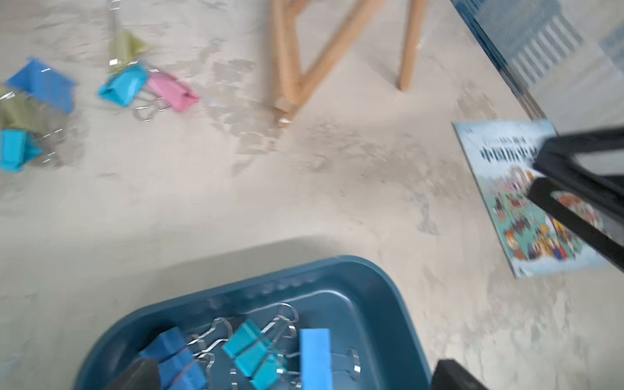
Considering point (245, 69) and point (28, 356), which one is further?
point (245, 69)

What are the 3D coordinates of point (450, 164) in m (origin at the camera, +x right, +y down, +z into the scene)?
(0.195, -0.039, 0.421)

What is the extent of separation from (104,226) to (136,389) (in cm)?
22.9

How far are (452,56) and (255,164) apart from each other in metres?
0.432

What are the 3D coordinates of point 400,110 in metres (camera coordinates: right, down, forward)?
(0.129, -0.116, 0.438)

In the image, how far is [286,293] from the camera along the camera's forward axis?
0.885 feet

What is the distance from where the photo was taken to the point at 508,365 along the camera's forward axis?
1.037 feet

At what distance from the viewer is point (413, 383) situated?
0.781 ft

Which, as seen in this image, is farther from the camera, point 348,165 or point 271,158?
point 348,165

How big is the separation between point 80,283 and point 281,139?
0.241 meters

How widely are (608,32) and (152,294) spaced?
2.347ft

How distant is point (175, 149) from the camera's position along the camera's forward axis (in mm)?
308

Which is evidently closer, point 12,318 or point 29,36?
point 12,318

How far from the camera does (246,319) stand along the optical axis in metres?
0.255

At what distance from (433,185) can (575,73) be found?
356 mm

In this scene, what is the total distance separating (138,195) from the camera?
0.277 m

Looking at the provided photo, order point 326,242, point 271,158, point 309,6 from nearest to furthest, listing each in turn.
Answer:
point 326,242, point 271,158, point 309,6

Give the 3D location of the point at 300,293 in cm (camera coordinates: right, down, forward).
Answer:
(-1.3, 9.1, 27.8)

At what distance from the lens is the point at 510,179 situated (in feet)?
1.435

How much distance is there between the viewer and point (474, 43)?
58.3cm

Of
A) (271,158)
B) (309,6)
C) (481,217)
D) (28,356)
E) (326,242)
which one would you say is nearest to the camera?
(28,356)

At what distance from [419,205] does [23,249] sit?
40.8 cm

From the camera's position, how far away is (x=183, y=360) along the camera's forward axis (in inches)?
8.47
